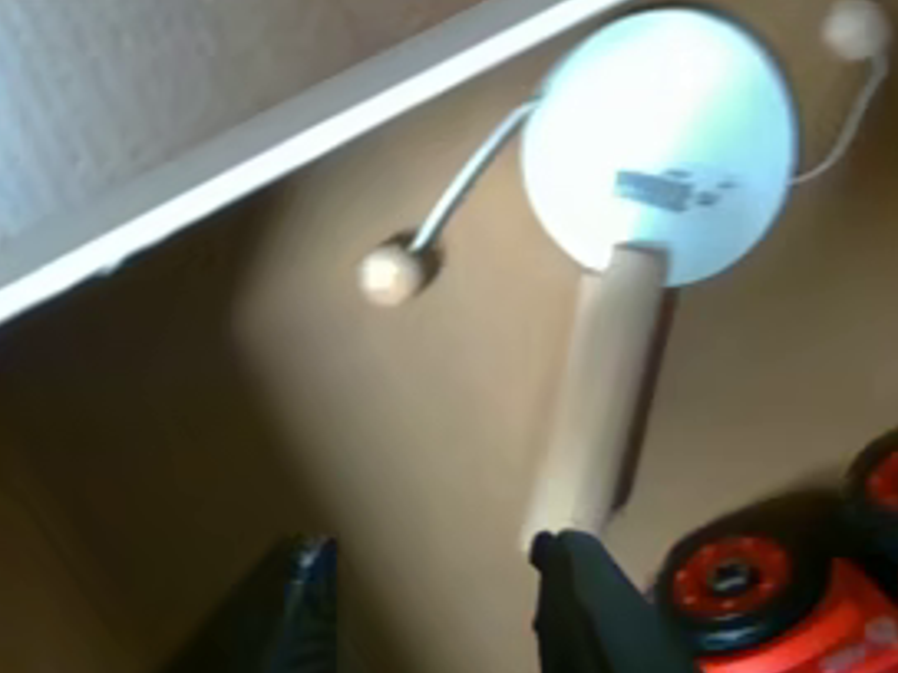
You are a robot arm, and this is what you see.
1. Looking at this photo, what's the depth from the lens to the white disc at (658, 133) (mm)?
Close to 201 mm.
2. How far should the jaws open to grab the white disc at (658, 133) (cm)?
About 5 cm, judging by the image.
